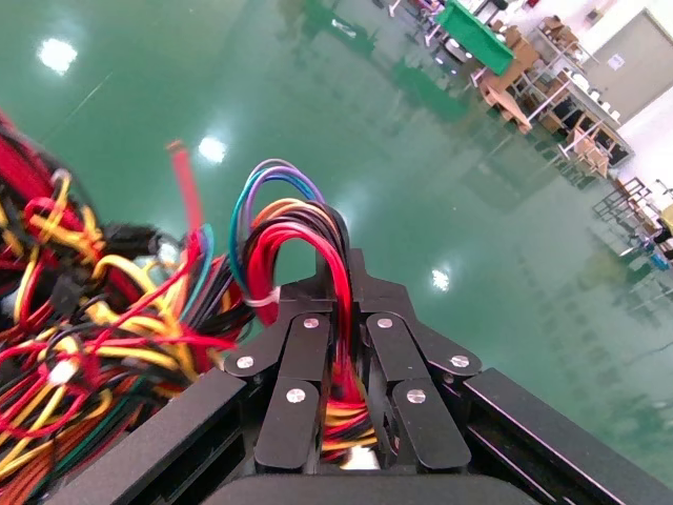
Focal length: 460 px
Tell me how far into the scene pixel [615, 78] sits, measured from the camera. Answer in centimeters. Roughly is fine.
Roughly 559 cm from the viewpoint.
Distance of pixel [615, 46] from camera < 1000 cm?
Yes
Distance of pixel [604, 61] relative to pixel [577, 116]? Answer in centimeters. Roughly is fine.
Roughly 71 cm.
